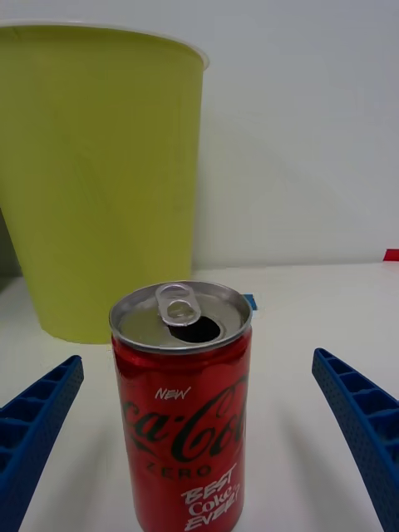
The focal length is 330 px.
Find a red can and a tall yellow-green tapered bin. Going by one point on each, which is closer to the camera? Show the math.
Red can: at (184, 407), depth ≈ 10.4 cm
Tall yellow-green tapered bin: at (100, 184), depth ≈ 23.0 cm
Depths: 10.4 < 23.0
Answer: red can
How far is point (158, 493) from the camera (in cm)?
12.1
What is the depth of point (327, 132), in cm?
39.2
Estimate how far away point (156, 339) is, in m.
0.10
